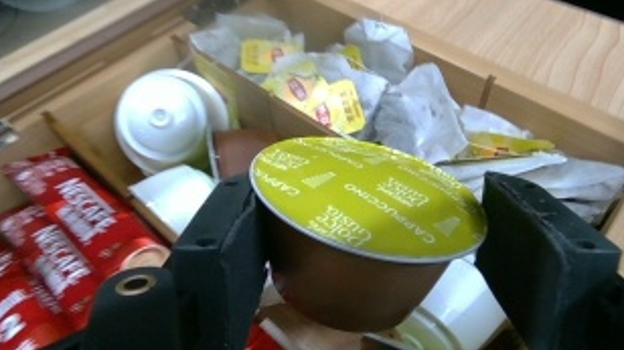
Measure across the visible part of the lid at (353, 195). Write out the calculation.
True size ~ 4.7 cm
Opposite edges: (252, 170), (484, 228)
Size in pixels = sqrt((484 - 252)**2 + (228 - 170)**2) = 239 px
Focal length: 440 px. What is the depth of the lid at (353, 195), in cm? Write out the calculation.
Depth = focal length * true size / size in pixels = 440 * 4.7 / 239 = 8.7 cm
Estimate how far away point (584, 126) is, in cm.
17.3
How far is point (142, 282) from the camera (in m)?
0.065
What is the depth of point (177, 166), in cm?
19.1
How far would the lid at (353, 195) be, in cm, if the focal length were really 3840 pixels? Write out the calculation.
Depth = focal length * true size / size in pixels = 3840 * 4.7 / 239 = 75.5 cm
